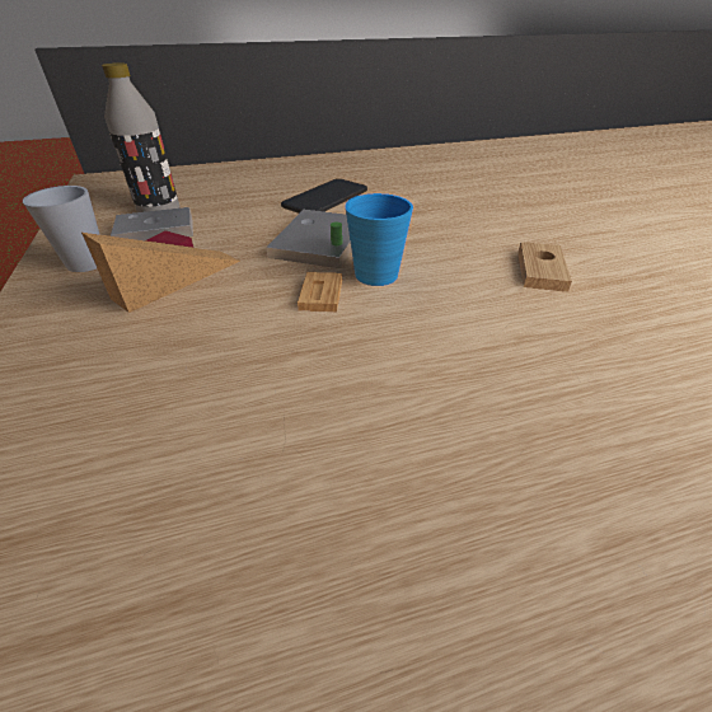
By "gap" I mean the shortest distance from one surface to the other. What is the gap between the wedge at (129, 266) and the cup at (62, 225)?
~0.07 meters
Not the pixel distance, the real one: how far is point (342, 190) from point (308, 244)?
~0.22 meters
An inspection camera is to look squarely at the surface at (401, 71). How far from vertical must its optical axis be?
~90°
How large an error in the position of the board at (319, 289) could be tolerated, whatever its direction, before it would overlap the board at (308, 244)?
~0.03 meters
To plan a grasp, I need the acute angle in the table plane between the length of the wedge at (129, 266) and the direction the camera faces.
~40°
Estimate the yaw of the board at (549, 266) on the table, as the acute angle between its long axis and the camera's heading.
~12°
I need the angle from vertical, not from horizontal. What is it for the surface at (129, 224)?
~88°
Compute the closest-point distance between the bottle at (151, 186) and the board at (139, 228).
~0.02 meters
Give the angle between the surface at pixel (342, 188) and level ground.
~0°
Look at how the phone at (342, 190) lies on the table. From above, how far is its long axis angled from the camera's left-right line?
~52°
